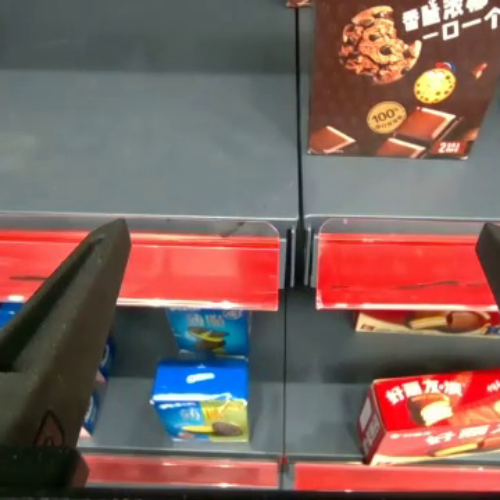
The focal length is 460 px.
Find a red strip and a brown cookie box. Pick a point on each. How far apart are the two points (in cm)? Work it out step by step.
Red strip: at (442, 271), depth ≈ 20.5 cm
Brown cookie box: at (409, 77), depth ≈ 19.7 cm
Gap in the image plane ≈ 8.7 cm
Depth gap = 20.5 - 19.7 = 0.8 cm
Total distance = √(gap in the image plane² + depth gap²) = √(8.7² + 0.8²) = 8.7 cm
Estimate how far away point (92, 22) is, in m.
0.332
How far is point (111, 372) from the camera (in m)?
0.557
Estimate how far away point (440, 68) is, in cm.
19.3
